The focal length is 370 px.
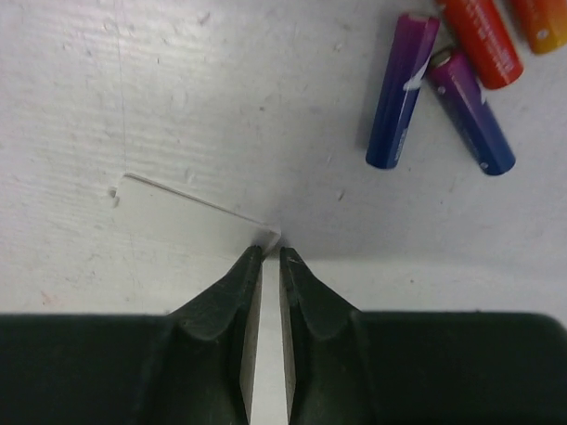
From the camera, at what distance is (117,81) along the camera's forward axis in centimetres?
10.6

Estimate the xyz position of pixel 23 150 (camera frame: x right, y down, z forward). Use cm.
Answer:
(-8.8, -2.1, 12.1)

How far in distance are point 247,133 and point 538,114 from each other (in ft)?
0.294

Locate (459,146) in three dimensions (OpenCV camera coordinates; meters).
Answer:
(0.057, -0.021, 0.118)

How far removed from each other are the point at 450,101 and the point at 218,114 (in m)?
0.067

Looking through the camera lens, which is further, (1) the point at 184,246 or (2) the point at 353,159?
(1) the point at 184,246

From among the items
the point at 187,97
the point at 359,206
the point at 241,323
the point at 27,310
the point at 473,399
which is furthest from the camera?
the point at 27,310

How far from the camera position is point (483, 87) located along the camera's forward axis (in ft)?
0.329

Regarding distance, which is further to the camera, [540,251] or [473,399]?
[540,251]

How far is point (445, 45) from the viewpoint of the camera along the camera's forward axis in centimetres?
9.7

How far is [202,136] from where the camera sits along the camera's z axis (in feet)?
0.385

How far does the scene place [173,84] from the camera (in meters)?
0.107

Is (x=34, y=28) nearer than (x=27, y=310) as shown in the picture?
Yes

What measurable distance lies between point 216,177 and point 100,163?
4.0cm

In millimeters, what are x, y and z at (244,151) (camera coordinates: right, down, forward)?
(-13, -20, 121)

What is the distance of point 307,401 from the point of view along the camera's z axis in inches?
2.59

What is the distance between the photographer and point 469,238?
144 millimetres

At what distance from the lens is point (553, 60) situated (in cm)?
10.1

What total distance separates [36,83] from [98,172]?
33 mm

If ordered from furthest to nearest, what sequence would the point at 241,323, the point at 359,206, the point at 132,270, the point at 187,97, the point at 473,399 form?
the point at 132,270 → the point at 359,206 → the point at 187,97 → the point at 241,323 → the point at 473,399

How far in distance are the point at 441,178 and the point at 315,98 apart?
53 mm

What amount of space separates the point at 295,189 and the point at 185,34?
6.0 cm

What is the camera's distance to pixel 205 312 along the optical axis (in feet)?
0.263
